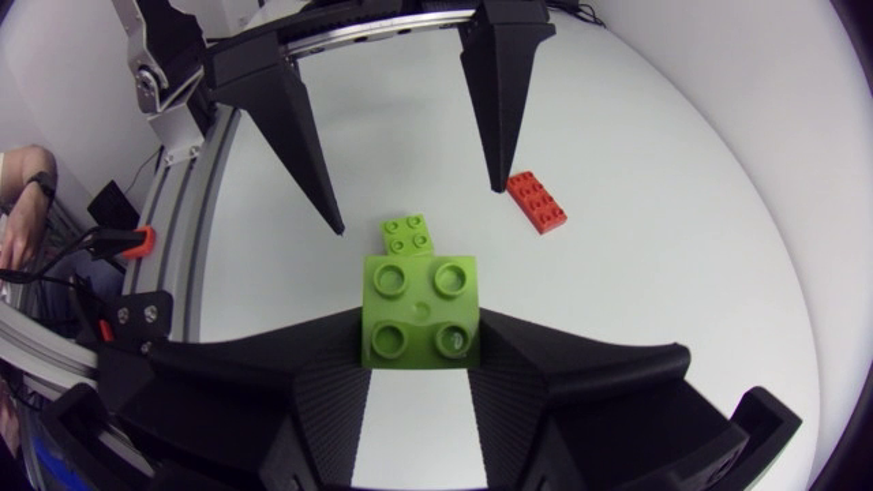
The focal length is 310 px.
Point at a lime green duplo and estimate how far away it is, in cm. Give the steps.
Pixel: (419, 313)
Opposite edges: (363, 312), (478, 312)
Apparent size = 478 - 363 = 115 px
Physical size ≈ 3.1 cm
Depth = focal length × physical size / apparent size = 310 × 3.1 / 115 = 8.4 cm
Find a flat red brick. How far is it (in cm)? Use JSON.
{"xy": [536, 201], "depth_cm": 26.8}
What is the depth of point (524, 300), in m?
0.23
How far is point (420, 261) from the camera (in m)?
0.09
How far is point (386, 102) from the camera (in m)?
0.36
